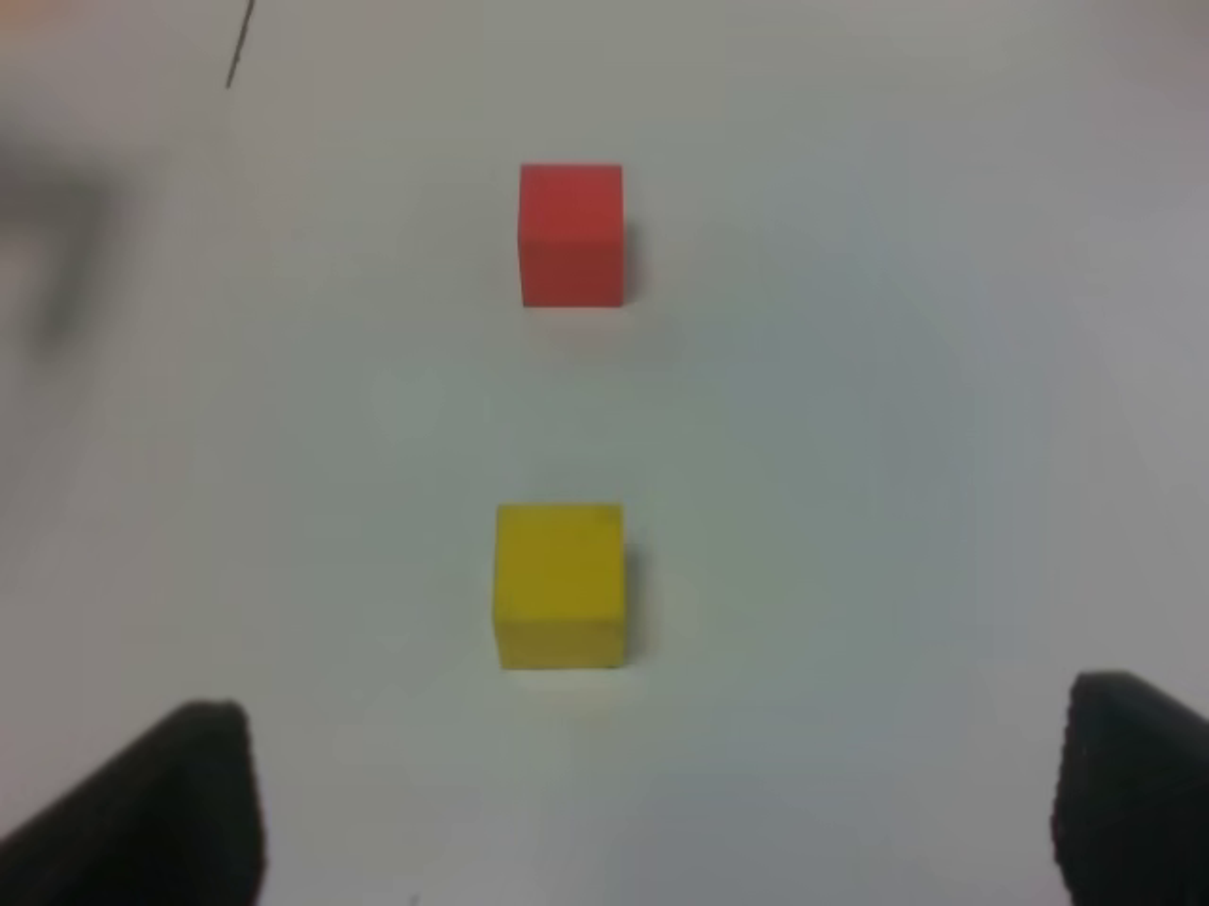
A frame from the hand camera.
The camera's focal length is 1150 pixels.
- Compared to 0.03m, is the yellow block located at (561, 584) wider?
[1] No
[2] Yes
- [2] Yes
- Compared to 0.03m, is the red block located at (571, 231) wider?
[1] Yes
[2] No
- [1] Yes
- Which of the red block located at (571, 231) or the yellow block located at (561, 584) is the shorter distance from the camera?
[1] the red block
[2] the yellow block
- [2] the yellow block
